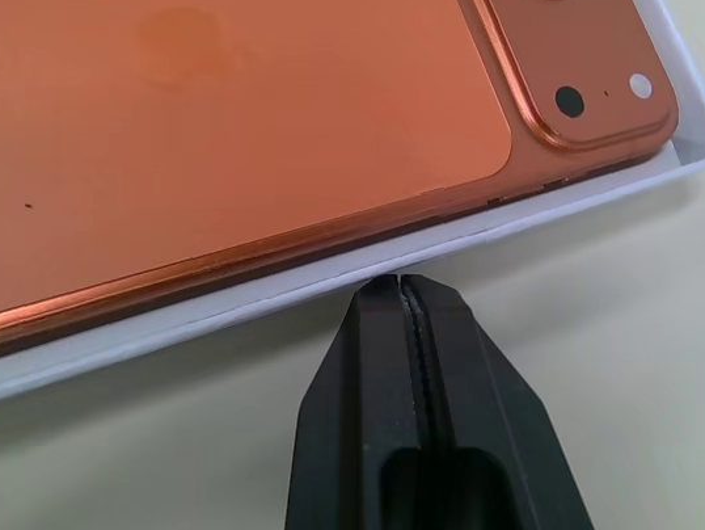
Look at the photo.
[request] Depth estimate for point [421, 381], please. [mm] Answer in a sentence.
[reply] From the viewpoint of this photo, point [421, 381] is 68mm away.
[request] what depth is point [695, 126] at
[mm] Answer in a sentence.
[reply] Looking through the camera, point [695, 126] is about 130mm away.
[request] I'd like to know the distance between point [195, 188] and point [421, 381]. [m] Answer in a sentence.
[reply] Point [195, 188] and point [421, 381] sit about 0.048m from each other.
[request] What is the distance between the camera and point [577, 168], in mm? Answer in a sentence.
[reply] The estimated depth of point [577, 168] from the camera is 108mm.
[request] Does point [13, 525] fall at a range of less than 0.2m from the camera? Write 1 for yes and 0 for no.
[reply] 1
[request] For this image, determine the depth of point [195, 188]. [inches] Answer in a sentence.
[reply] The z-distance from the camera to point [195, 188] is 3.3in.
